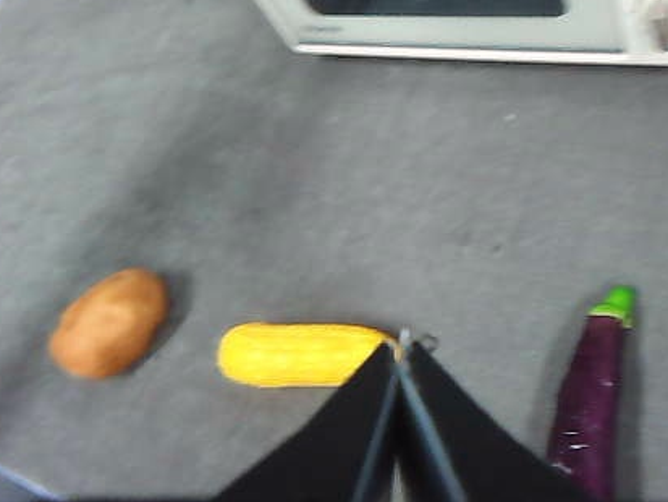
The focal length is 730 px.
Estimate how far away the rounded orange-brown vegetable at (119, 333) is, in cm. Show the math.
True span ≈ 6.5 cm
Edge pixels: (84, 292), (140, 357)
Apparent span = √((140 - 84)² + (357 - 292)²) = 86 px
Distance from the camera = focal length × true span / apparent span = 730 × 6.5 / 86 = 55.2 cm
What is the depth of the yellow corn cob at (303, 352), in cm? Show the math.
True span ≈ 4.1 cm
Edge pixels: (303, 324), (303, 386)
Apparent span = 386 - 324 = 62 px
Distance from the camera = focal length × true span / apparent span = 730 × 4.1 / 62 = 48.3 cm
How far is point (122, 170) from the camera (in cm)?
70.2
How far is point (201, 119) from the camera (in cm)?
69.9
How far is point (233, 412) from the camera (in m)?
0.525
